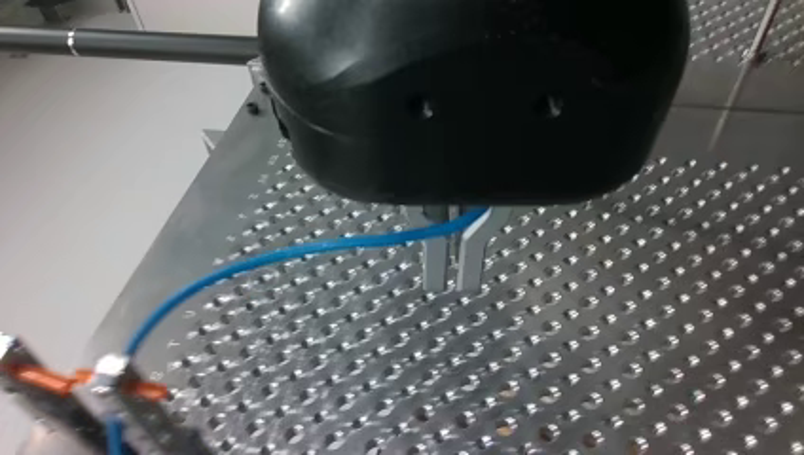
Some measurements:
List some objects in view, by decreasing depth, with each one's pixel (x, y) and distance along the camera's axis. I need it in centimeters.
1. black pole: [80, 42]; 62.4 cm
2. thin metal rod: [753, 55]; 48.0 cm

